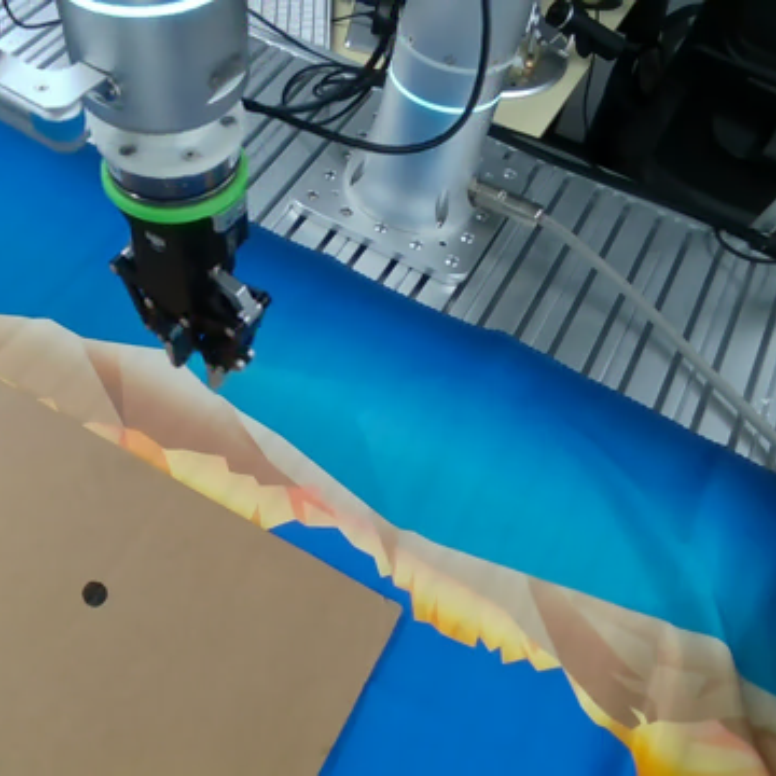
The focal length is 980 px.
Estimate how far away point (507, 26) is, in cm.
94.7
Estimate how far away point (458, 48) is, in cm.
96.0
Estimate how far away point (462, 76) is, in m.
0.98
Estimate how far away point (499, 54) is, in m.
0.97
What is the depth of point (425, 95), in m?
1.01
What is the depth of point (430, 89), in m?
1.00
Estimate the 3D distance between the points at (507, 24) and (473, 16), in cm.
3.8
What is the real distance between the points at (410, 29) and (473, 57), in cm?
7.1
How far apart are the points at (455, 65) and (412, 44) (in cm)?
5.0
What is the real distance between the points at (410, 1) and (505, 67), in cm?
11.8
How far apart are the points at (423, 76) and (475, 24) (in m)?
0.08
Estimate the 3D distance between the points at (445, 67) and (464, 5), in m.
0.07
